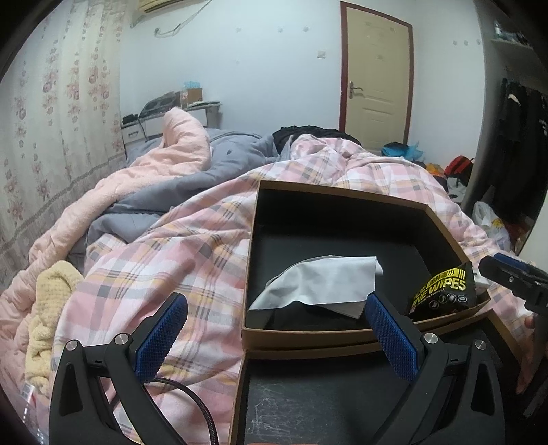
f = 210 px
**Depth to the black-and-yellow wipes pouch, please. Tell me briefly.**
17.2 cm or so.

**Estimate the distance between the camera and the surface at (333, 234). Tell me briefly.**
Roughly 32.5 cm.

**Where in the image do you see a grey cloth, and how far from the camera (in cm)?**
(325, 284), 18.6 cm

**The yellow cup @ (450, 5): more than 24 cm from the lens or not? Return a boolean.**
I can't spot any yellow cup.

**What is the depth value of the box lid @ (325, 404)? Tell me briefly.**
Depth: 12.3 cm.

